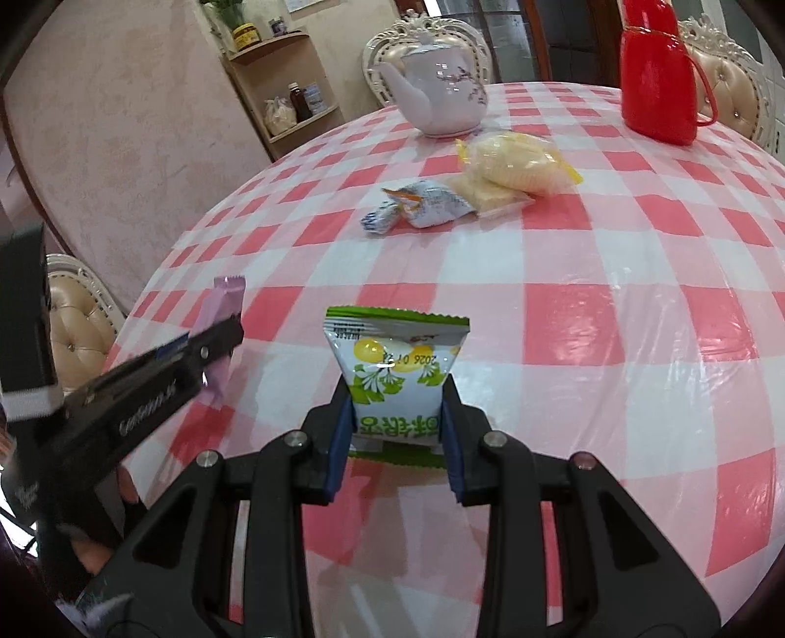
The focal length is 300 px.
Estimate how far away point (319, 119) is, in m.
0.971
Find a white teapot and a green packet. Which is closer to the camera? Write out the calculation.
White teapot: pixel (440, 96), depth: about 32.7 cm
Green packet: pixel (396, 357), depth: about 10.8 cm
Compare the depths: 10.8 < 32.7
Answer: green packet
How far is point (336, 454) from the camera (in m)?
0.075
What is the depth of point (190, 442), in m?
0.163
